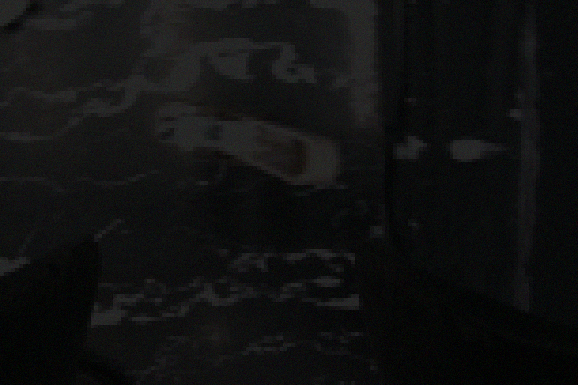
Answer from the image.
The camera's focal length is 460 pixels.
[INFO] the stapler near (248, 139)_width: 0.025 meters
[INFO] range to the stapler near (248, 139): 0.240 meters
